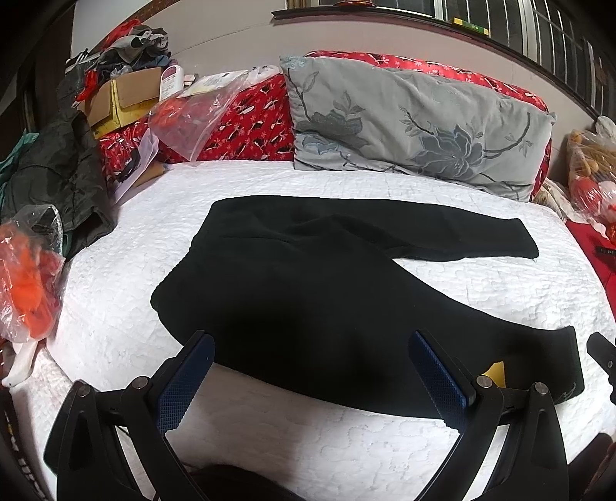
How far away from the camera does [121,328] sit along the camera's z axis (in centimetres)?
20.9

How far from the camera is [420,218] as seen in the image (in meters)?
0.311

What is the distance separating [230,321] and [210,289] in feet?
0.155

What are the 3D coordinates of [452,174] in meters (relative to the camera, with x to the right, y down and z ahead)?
(0.328, -0.206, 0.450)

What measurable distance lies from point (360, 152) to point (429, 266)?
0.335m

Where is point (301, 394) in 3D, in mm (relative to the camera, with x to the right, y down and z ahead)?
(-7, 107, 173)

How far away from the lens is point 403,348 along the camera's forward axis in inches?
7.53

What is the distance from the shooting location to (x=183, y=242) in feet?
1.037

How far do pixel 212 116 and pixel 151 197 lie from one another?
0.285m

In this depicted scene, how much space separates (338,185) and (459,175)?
0.990ft

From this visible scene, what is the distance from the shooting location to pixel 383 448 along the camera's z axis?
13.7 cm

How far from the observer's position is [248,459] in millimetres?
132

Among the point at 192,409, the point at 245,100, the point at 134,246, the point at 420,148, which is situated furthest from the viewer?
the point at 245,100

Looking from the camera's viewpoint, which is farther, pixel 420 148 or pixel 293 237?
pixel 420 148

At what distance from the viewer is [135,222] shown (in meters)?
0.385

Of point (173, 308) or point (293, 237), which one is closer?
point (173, 308)

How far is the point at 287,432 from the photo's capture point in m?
0.151

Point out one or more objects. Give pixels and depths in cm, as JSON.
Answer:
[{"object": "black pants", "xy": [327, 292], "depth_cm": 23.2}]
